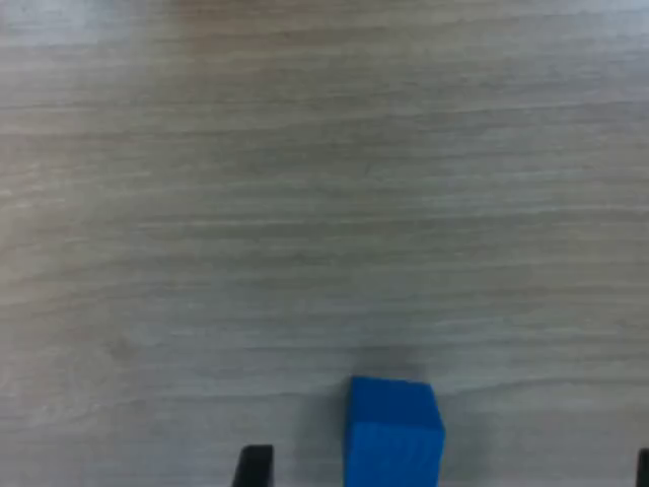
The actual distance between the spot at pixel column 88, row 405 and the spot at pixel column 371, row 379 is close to 9 cm.
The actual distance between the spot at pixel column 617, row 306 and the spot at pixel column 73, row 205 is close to 16 cm.
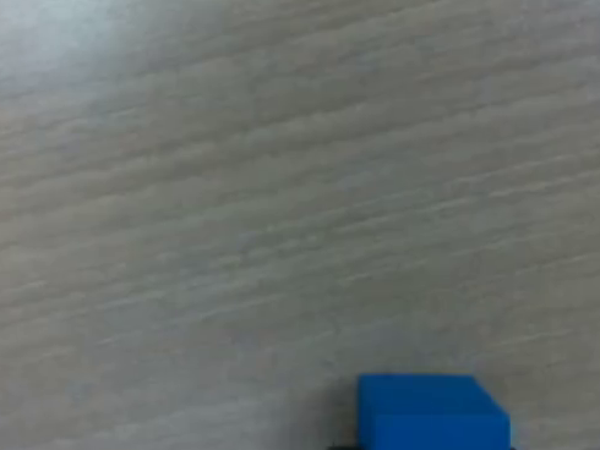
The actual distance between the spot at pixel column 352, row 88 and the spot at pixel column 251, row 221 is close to 4 cm.
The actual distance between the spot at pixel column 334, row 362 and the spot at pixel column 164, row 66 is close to 8 cm.
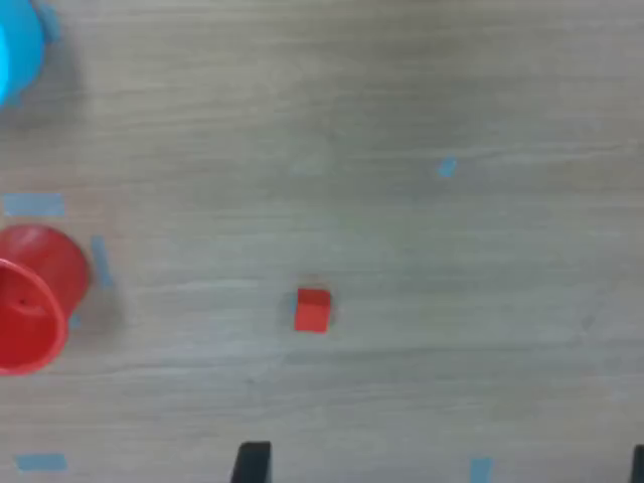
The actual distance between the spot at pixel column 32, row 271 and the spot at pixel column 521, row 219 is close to 35 cm.
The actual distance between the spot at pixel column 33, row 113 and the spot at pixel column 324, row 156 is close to 20 cm.
